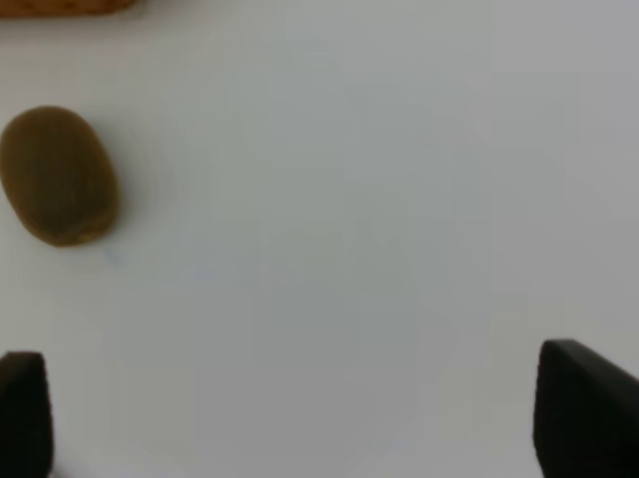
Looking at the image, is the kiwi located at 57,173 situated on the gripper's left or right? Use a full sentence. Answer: Relative to the end effector, the kiwi located at 57,173 falls on the left.
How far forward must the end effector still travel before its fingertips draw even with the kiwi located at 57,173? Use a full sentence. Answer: In the gripper's forward direction, the gap from the tips to the kiwi located at 57,173 measures 22.5 centimeters.
